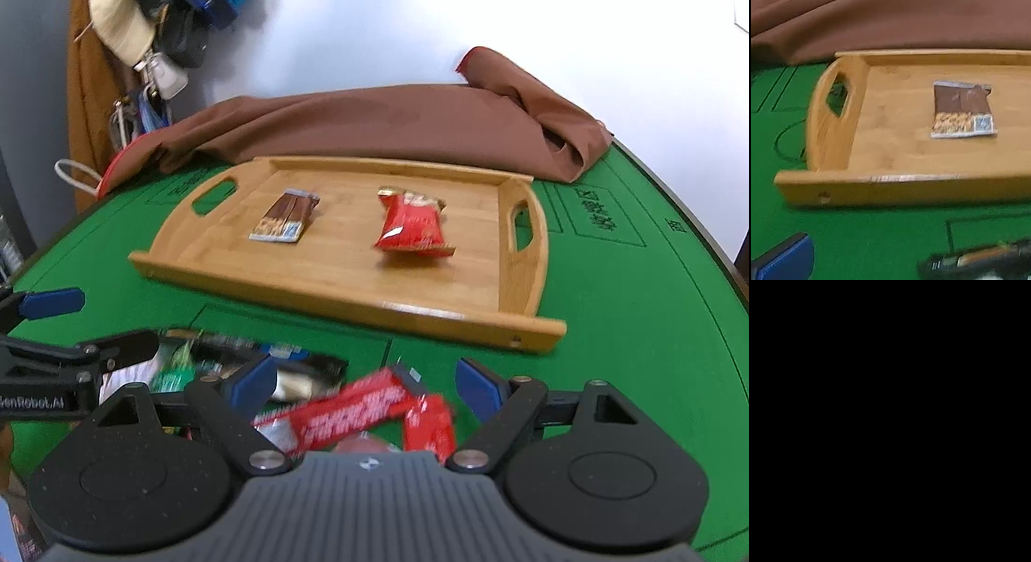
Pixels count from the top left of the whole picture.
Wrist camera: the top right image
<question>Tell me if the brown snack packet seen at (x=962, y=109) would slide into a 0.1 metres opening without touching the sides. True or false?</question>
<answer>true</answer>
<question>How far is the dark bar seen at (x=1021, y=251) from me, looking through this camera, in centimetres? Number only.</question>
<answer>19.6</answer>
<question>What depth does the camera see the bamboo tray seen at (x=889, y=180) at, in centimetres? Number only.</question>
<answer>23.3</answer>
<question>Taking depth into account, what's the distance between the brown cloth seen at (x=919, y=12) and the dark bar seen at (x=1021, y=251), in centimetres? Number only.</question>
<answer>41.4</answer>
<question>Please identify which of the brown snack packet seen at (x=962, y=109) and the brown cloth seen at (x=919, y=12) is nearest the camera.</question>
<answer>brown snack packet</answer>
